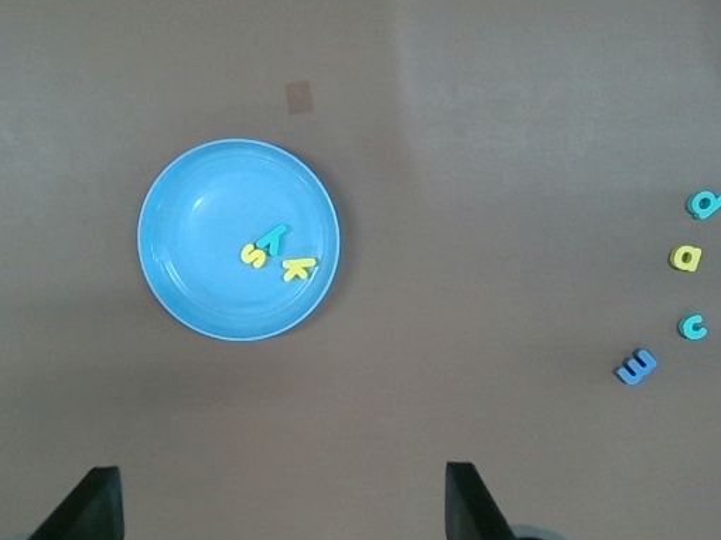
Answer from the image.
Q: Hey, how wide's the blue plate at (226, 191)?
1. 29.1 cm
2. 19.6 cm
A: 2.
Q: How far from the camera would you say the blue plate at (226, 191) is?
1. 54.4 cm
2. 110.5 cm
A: 1.
